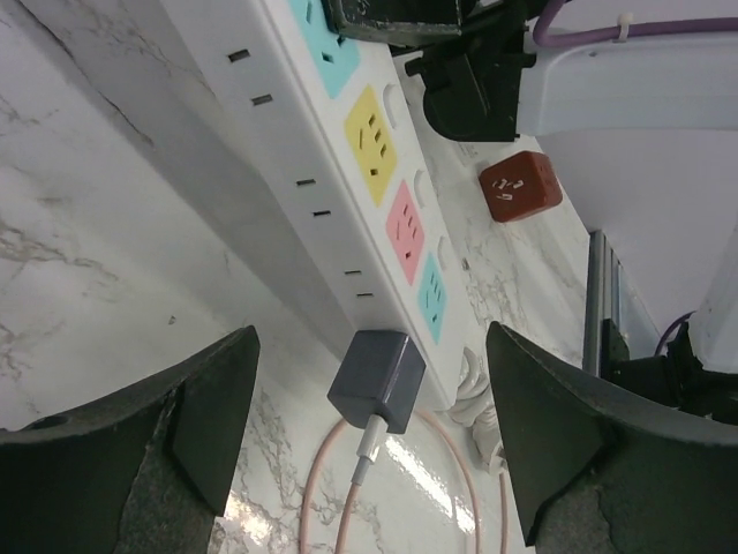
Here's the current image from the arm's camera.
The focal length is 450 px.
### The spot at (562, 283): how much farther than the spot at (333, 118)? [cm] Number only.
41.1

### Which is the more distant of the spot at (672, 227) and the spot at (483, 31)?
spot at (672, 227)

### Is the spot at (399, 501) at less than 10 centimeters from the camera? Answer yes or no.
No

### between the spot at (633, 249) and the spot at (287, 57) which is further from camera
spot at (633, 249)

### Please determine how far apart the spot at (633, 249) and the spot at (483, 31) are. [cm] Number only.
65.0

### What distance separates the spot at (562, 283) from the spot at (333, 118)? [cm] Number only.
48.0

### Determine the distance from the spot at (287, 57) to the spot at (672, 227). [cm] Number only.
79.4

